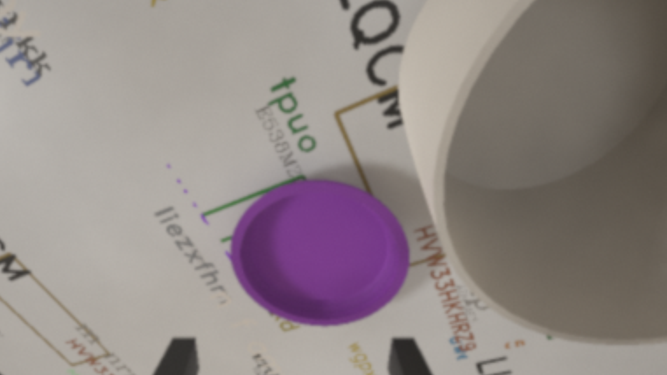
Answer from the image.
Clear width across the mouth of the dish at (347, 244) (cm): 5.9
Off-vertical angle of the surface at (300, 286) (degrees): 89
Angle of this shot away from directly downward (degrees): 27
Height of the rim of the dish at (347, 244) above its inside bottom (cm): 0.8
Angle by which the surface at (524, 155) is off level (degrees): 0
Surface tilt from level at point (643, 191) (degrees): 88
